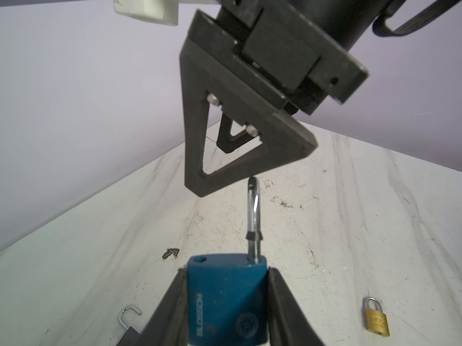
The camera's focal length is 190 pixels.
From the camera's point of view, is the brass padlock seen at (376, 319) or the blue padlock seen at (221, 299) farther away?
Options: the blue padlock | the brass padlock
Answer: the brass padlock
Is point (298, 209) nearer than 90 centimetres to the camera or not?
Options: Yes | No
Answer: Yes
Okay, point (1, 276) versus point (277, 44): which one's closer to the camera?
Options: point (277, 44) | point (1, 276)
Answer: point (277, 44)
